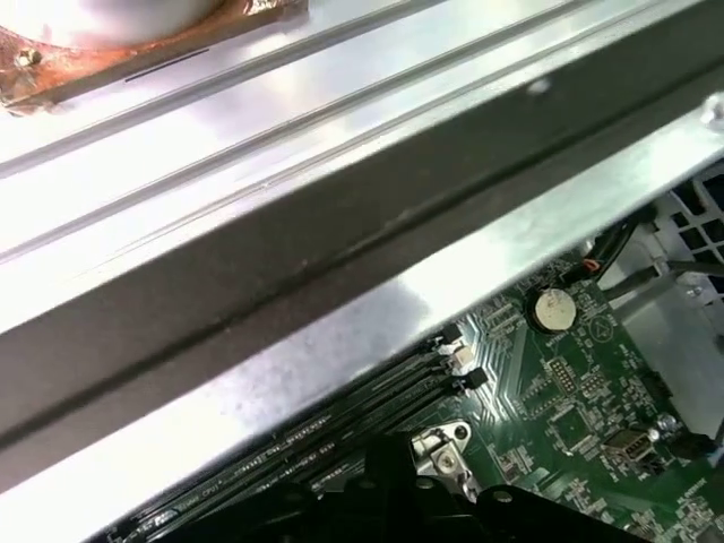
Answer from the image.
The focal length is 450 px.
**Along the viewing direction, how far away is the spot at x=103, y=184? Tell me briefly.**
The spot at x=103, y=184 sits about 21.0 centimeters away.

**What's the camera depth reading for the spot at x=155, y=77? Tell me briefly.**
The depth is 22.6 centimeters.

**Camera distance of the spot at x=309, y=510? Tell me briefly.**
9.1 centimeters from the camera.

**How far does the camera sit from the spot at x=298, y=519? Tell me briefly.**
8.7 centimeters, roughly.

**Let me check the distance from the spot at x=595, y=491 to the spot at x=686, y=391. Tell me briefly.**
Best guess: 7.8 centimeters.

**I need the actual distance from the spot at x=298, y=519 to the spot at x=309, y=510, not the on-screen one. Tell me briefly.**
They're about 0.5 centimeters apart.

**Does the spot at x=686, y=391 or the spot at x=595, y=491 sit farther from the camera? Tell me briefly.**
Probably the spot at x=686, y=391.

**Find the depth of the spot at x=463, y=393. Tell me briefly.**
Close to 19.5 centimeters.

